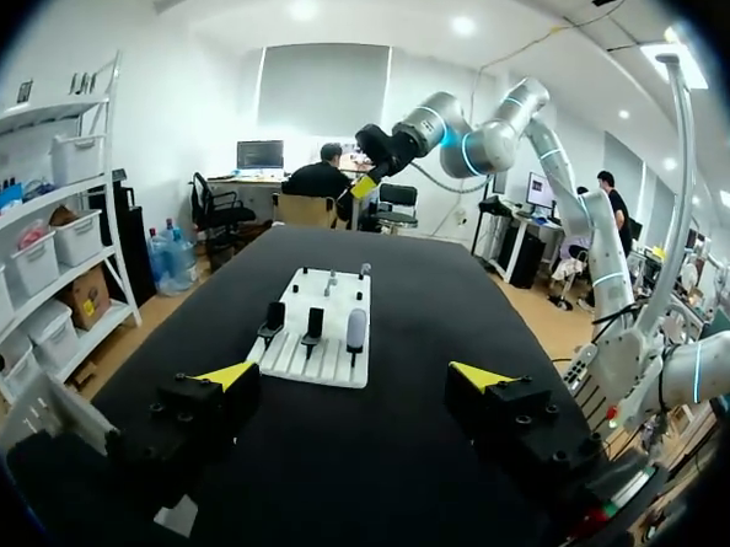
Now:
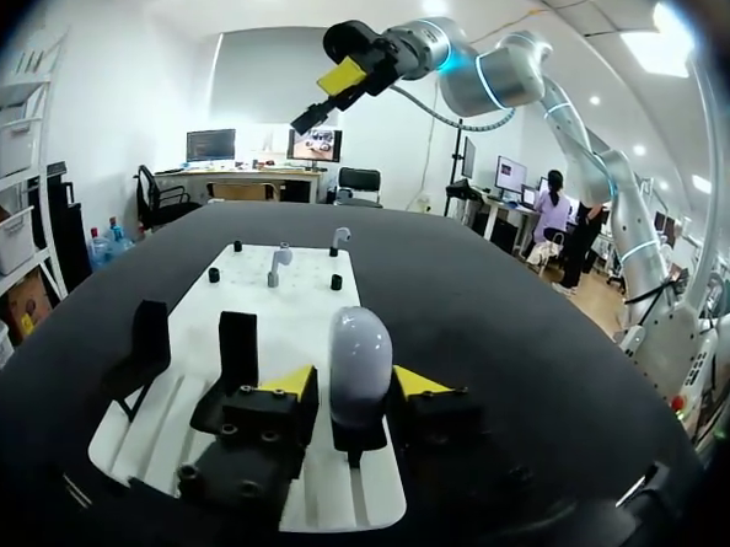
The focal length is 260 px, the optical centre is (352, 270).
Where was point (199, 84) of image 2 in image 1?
[245, 94]
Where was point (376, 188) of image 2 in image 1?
[413, 203]
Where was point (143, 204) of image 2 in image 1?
[197, 208]
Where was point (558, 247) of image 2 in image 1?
[582, 265]
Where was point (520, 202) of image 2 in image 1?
[550, 217]
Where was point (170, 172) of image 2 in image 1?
[222, 179]
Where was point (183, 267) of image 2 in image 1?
[271, 281]
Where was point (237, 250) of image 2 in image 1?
[305, 272]
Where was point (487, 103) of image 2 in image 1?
[468, 172]
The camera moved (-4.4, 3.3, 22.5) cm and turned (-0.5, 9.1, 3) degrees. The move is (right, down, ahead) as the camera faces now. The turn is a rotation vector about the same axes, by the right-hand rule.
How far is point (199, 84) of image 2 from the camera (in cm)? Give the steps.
Same point in image 1: (245, 94)
Lens distortion: too large to triangulate
Estimated depth: about 200.1 cm
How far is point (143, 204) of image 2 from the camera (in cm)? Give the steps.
Same point in image 1: (197, 208)
Lens distortion: too large to triangulate
Estimated depth: about 155.5 cm
